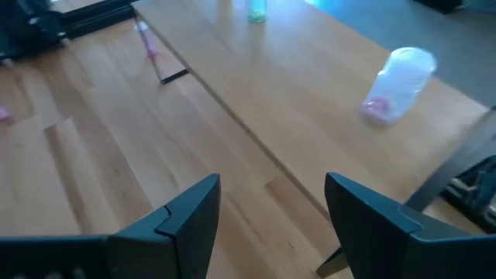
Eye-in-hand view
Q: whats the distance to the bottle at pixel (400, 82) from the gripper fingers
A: 151 mm
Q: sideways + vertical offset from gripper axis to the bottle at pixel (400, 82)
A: right 104 mm, up 29 mm
